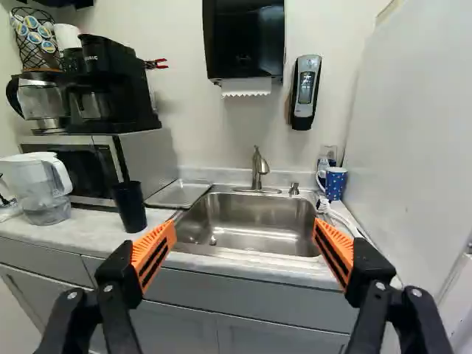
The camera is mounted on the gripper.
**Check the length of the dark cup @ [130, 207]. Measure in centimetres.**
roughly 18.1 centimetres

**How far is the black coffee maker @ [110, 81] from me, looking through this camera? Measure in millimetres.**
roughly 688 millimetres

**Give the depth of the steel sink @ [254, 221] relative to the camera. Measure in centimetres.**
roughly 93.4 centimetres

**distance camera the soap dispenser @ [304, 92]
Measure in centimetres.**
roughly 75.6 centimetres

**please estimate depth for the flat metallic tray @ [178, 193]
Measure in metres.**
roughly 0.921 metres

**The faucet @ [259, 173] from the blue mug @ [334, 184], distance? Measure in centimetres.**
roughly 34.3 centimetres

